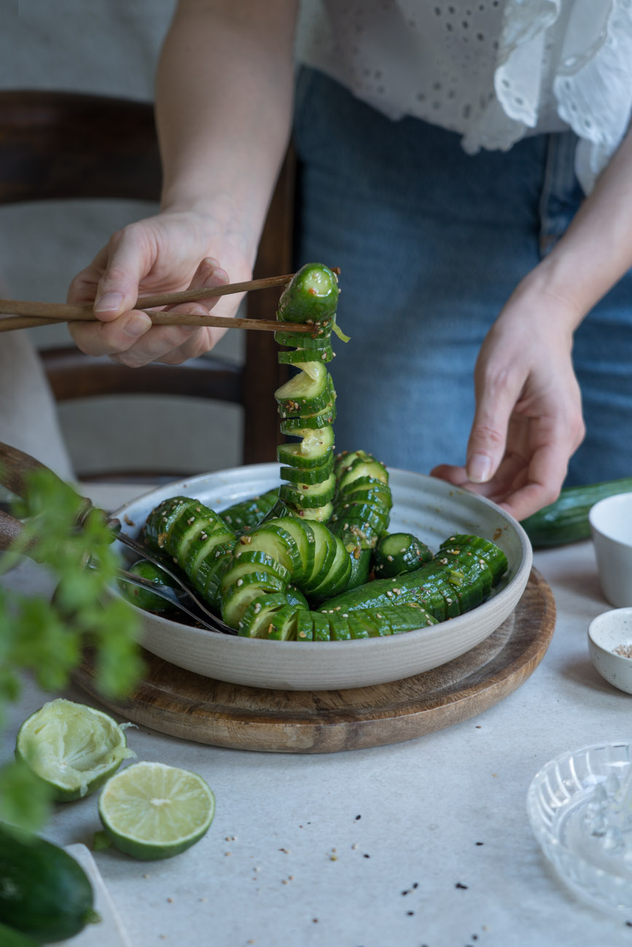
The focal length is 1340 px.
Measured along its longest side, the round wooden platter is about 24.5 cm.
The lime half near (71, 747) is roughly 5.2 cm across.
Side to side, the width of the green cucumber near (432, 580) is about 3.4 cm.
Physically, the shallow serving bowl near (341, 656) is about 21.2 cm in length.
The depth of the shallow serving bowl near (341, 656) is 70.9 cm.
